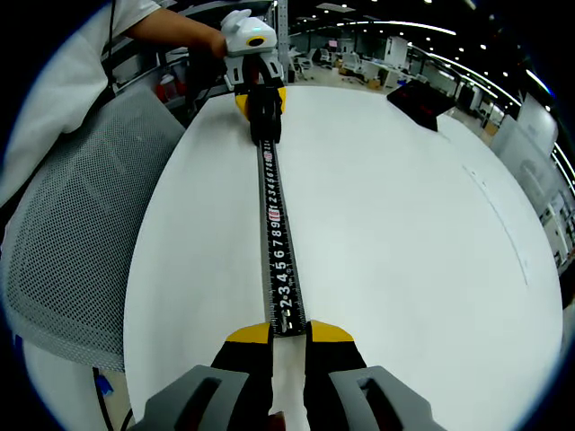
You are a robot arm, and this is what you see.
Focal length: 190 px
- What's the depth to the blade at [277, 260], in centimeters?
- Around 14.8 centimeters.
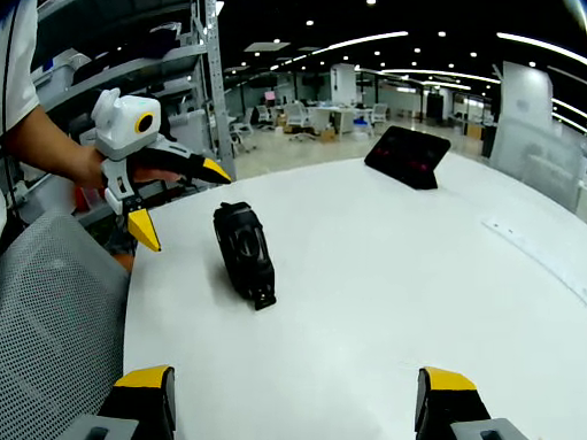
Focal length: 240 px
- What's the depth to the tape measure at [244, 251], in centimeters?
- Around 23.6 centimeters.
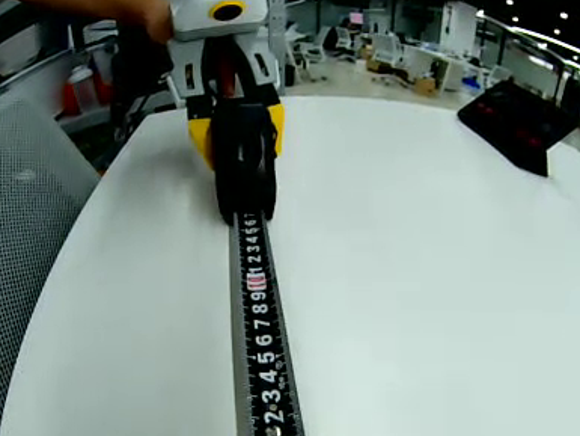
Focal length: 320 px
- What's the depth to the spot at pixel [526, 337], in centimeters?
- Around 16.2 centimeters.
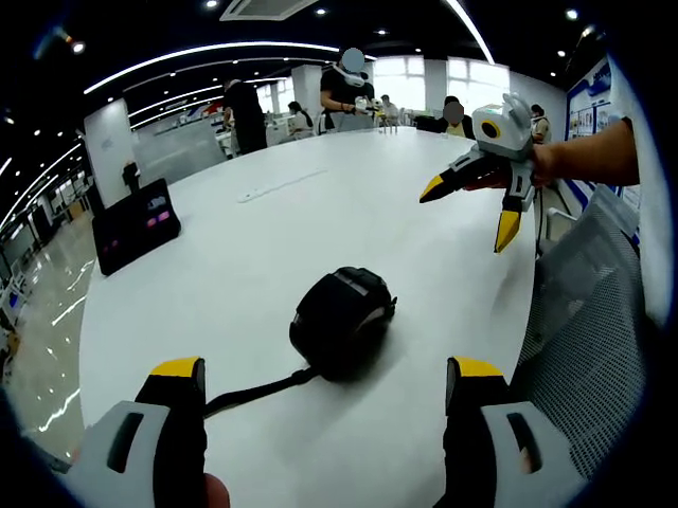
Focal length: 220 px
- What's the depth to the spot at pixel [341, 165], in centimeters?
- Around 67.2 centimeters.
